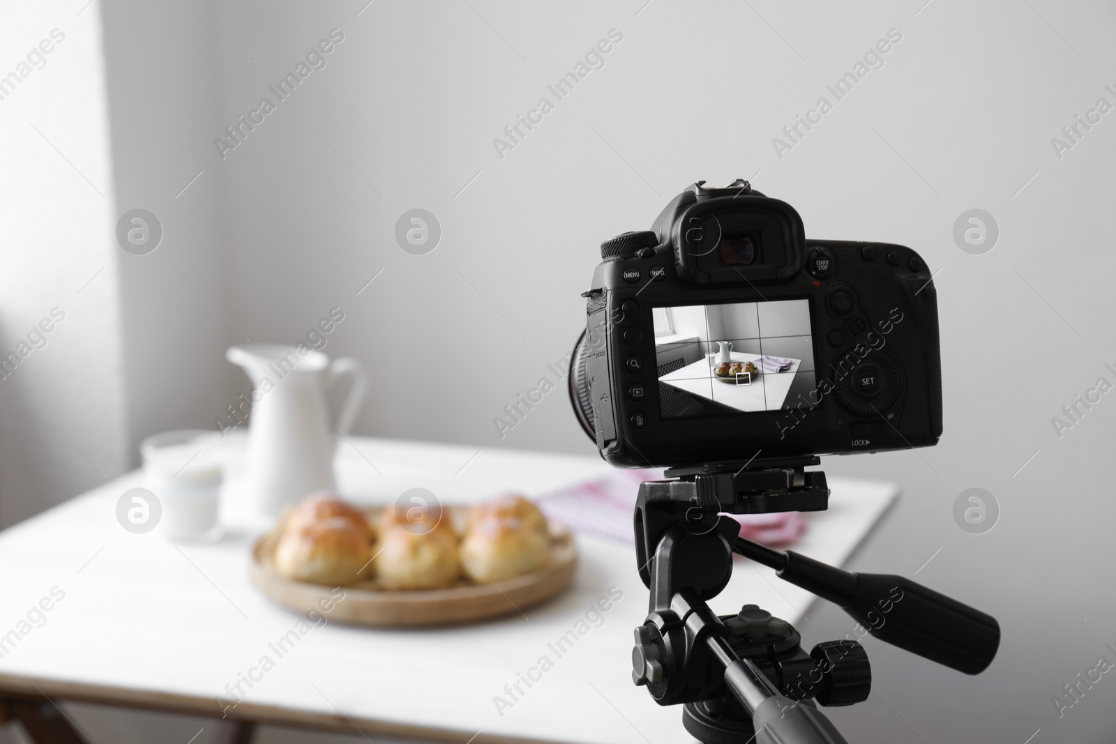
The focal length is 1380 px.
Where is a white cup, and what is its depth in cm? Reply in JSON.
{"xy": [184, 482], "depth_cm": 124.8}
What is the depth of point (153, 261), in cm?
162.1
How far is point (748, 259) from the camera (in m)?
0.755
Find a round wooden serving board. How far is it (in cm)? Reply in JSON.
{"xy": [420, 600], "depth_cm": 108.7}
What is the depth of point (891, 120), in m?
1.611
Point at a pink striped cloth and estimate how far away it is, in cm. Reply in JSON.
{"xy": [619, 510], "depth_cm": 133.4}
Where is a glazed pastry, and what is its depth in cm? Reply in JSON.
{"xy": [325, 552], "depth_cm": 113.4}
